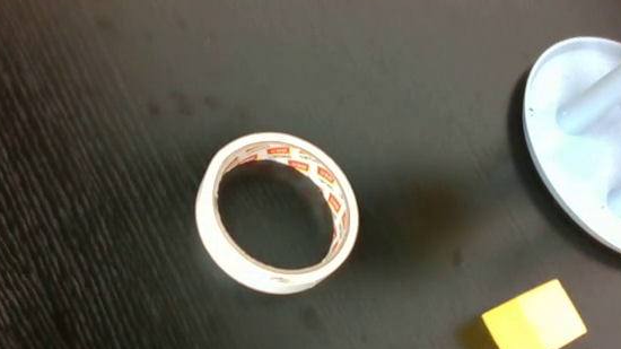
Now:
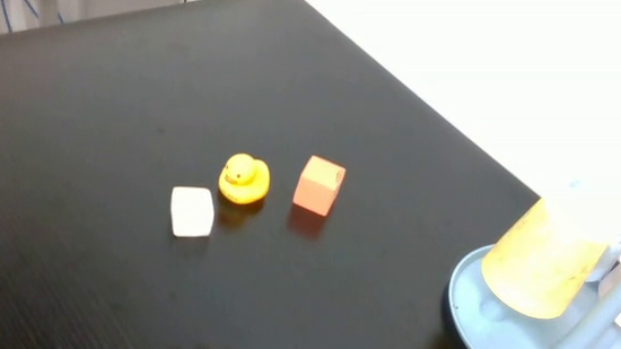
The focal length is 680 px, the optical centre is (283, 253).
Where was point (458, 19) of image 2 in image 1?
out of view
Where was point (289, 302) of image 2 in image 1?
[330, 64]
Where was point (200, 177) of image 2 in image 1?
out of view
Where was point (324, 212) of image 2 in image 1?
out of view
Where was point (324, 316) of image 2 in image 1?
[370, 91]
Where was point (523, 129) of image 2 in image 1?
out of view
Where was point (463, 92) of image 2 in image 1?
out of view
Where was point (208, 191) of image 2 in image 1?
out of view
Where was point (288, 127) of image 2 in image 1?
out of view
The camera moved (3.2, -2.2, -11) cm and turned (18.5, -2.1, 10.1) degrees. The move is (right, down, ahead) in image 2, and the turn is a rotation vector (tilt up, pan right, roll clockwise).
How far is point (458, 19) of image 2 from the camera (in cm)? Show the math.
Match in image 1: out of view, so can't triangulate
Depth by eye ≈ 76.9 cm
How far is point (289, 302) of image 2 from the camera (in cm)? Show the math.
Match in image 1: (330, 64)
Lens distortion: small
Corrected for the turn = (330, 64) rotated by (-18.5, 2.1, -10.1) degrees = (339, 280)
Shift in x = 339 − 289 = 50 px
Pixels from centre = 339 − 283 = 56 px
Depth = (focal length × move right − pixels from centre × move ahead) / shift = (680 × 3.2 − 56 × (-11)) / 50 = (2176 − (-616)) / 50 = 2792 / 50 = 55.8 cm
